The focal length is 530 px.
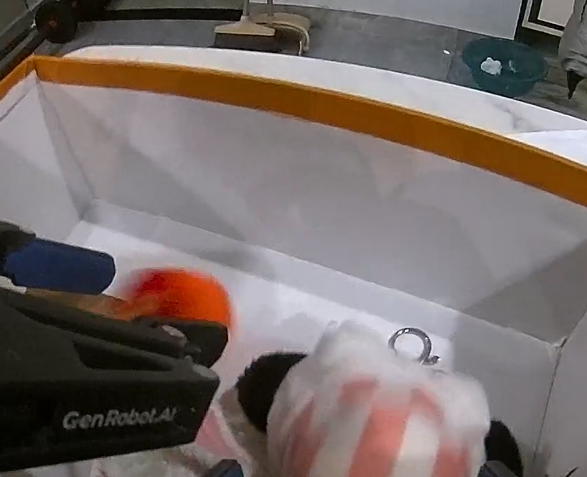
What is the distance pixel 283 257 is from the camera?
0.942ft

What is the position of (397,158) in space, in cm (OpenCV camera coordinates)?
(3.9, -3.2, 20.5)

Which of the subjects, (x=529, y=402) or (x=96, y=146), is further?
(x=96, y=146)

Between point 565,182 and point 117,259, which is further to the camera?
point 117,259

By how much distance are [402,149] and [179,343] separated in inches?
4.39

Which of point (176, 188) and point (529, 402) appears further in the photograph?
point (176, 188)

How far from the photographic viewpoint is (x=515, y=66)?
1560mm

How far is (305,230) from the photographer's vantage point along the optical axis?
0.867 ft

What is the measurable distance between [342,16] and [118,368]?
1.908 m

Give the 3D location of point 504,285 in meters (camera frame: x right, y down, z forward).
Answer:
(0.094, 0.019, 0.227)

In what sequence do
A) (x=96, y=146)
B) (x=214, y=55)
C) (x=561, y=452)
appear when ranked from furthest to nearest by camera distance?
(x=214, y=55), (x=96, y=146), (x=561, y=452)

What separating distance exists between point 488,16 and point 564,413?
172.4 cm

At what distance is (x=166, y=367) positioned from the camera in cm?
12.7

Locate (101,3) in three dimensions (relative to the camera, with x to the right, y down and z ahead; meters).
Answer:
(-0.874, -1.079, 2.155)

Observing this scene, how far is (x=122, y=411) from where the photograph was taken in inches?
4.33

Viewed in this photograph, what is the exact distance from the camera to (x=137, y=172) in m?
0.284

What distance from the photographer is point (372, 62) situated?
5.471 feet

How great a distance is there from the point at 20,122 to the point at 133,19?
6.825 feet

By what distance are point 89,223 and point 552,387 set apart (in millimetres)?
279

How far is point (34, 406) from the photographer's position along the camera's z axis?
9.2 cm

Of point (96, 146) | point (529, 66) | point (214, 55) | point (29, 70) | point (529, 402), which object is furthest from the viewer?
point (529, 66)

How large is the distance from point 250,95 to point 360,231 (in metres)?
0.081

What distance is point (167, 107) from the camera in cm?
23.8
